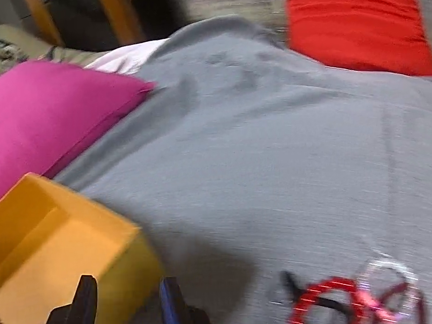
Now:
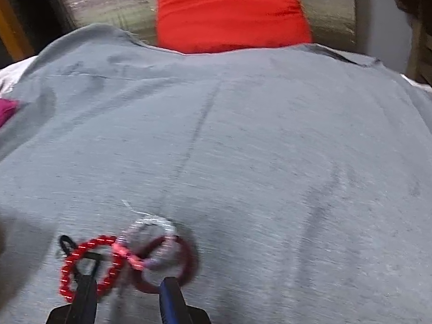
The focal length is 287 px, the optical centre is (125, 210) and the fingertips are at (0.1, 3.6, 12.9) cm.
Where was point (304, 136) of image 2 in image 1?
out of view
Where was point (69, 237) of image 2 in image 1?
[291, 274]
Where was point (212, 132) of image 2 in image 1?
[405, 163]
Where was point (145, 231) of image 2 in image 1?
[379, 276]
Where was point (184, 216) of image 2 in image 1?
[414, 262]
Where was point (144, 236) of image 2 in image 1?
[378, 281]
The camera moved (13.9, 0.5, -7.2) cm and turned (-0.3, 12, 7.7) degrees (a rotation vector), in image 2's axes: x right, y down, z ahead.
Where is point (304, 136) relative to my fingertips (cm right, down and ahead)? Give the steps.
Same point in image 1: out of view, so can't triangulate
Depth by eye ~ 26.6 cm
Right of the camera ~ 19.9 cm
Down from the camera ~ -8.2 cm
Offset = (right, down, depth) - fingertips = (19.9, -8.2, 26.6) - (0.1, 3.6, 12.9) = (19.8, -11.8, 13.7) cm
If I closed now, would that point be between the fingertips? no
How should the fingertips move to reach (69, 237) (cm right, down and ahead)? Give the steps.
Same point in image 1: (291, 274)
Lens distortion: too large to triangulate
Depth by eye ~ 27.2 cm
Right of the camera = (x - centre x) * depth / focal length = (69 - 125) * 27.2 / 287 = -5.3 cm
Down from the camera = (y - centre y) * depth / focal length = (237 - 210) * 27.2 / 287 = 2.6 cm
Offset = (right, down, depth) - fingertips = (-5.3, 2.6, 27.2) - (0.1, 3.6, 12.9) = (-5.4, -1.0, 14.3) cm
If I closed now, would that point be between the fingertips? no
